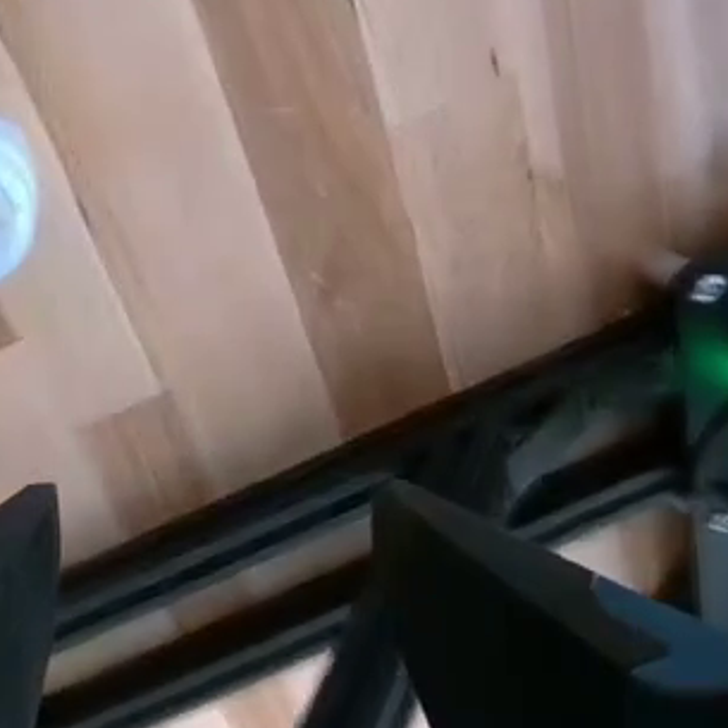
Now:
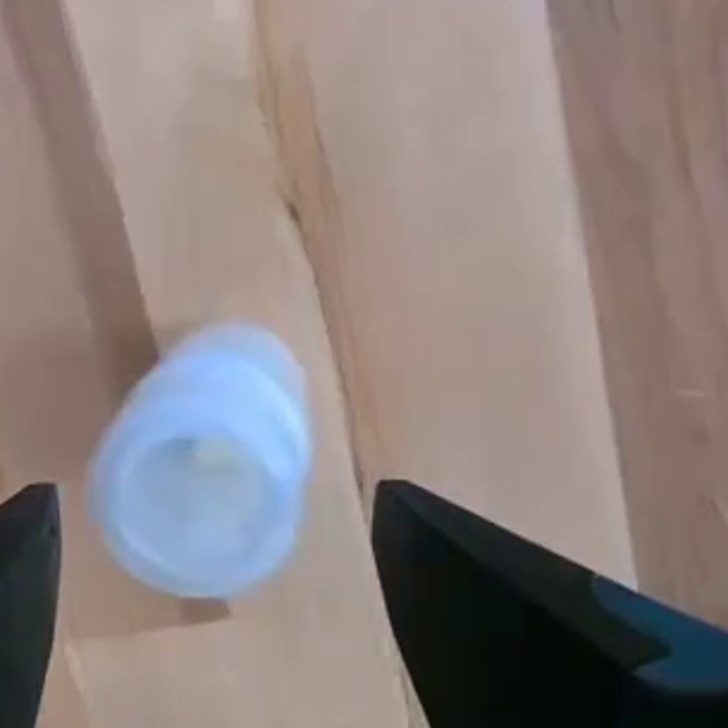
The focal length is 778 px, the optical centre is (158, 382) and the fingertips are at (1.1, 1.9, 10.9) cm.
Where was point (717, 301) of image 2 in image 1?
[284, 41]
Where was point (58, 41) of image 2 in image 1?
out of view
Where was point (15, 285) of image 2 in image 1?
out of view
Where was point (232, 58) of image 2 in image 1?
out of view
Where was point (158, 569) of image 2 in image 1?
out of view
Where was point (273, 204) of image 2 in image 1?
out of view
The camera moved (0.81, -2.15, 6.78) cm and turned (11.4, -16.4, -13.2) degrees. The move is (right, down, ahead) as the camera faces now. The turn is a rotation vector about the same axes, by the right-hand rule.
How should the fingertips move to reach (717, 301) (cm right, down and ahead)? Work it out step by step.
In image 1: (284, 41)
Lens distortion: small
Corrected for the turn = (284, 41) rotated by (-11.4, 16.4, 13.2) degrees = (576, 252)
Parallax in x = 576 - 717 = -141 px
Pixels from centre = 576 - 158 = 418 px
Depth = (focal length * move right - pixels from centre * move ahead) / parallax = (778 * 0.81 - 418 * 6.78) / (-141) = (630.18 - 2834.04) / (-141) = -2203.86 / (-141) = 15.6 cm
Right of the camera = (x - centre x) * depth / focal length = (717 - 158) * 15.6 / 778 = 11.2 cm
Down from the camera = (y - centre y) * depth / focal length = (301 - 382) * 15.6 / 778 = -1.6 cm
From the fingertips = (right, down, depth) - fingertips = (11.2, -1.6, 15.6) - (1.1, 1.9, 10.9) = (10.1, -3.5, 4.7) cm
Would the fingertips close on that exact spot? no
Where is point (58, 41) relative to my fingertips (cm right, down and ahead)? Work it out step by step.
In image 1: out of view, so can't triangulate
Depth by eye: about 15.9 cm
Right of the camera = (x - centre x) * depth / focal length = (58 - 158) * 15.9 / 778 = -2.0 cm
Down from the camera = (y - centre y) * depth / focal length = (41 - 382) * 15.9 / 778 = -7.0 cm
From the fingertips = (right, down, depth) - fingertips = (-2.0, -7.0, 15.9) - (1.1, 1.9, 10.9) = (-3.1, -8.9, 5.0) cm
Would the fingertips close on that exact spot? no
